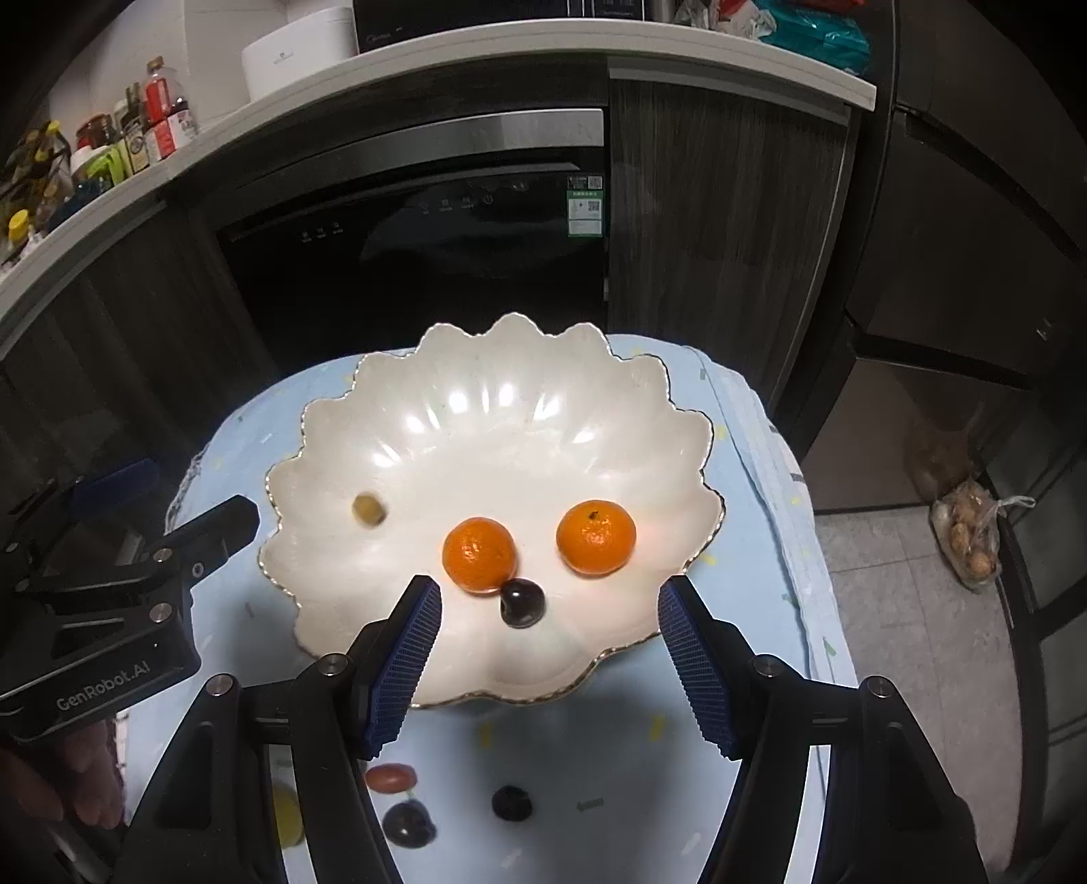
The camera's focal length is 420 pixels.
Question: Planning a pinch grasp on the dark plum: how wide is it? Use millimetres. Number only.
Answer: 25

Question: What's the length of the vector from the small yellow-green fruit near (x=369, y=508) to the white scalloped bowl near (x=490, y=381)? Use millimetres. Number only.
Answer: 139

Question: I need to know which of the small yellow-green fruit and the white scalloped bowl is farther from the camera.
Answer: white scalloped bowl

